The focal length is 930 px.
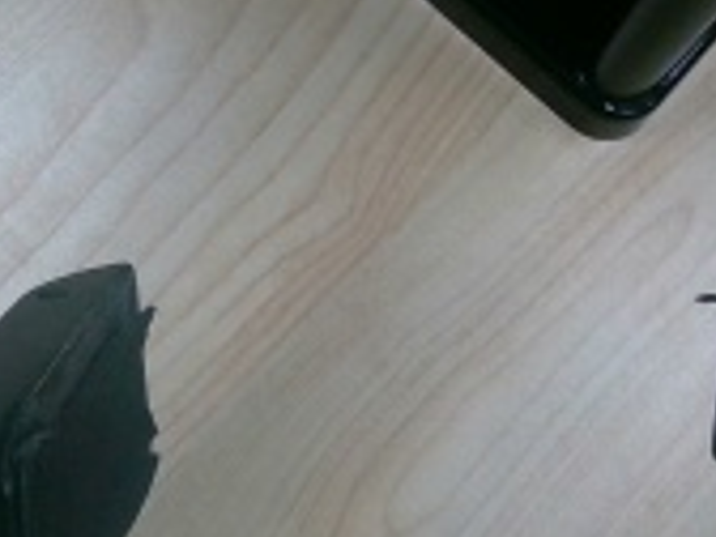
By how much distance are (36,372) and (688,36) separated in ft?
0.492

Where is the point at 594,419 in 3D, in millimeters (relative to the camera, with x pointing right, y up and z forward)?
(55, -35, 210)

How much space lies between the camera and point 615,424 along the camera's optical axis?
210 millimetres

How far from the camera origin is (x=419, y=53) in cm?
22.6

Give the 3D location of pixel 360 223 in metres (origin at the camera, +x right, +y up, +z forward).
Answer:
(0.001, 0.010, 0.216)

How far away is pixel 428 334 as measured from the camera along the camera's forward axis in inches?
8.33

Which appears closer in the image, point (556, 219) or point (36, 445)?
point (36, 445)

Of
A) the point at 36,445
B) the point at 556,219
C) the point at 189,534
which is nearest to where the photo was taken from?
the point at 36,445

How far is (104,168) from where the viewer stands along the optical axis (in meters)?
0.214

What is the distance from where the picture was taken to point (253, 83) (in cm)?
22.1

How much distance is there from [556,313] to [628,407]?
0.090 feet

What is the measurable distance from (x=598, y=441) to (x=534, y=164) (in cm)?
6.7

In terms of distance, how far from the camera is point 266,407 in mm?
205

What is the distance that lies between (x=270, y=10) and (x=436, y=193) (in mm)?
59

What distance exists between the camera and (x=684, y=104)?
0.748ft

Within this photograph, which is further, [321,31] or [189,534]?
[321,31]

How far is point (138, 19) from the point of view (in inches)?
8.76

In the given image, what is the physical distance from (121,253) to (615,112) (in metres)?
0.117

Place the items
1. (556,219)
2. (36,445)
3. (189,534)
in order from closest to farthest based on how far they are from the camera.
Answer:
(36,445)
(189,534)
(556,219)

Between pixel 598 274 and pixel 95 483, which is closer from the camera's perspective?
pixel 95 483

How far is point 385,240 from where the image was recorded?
21.5 centimetres

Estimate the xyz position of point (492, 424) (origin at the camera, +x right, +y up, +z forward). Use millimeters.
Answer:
(31, -35, 208)

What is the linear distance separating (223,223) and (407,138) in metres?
0.047
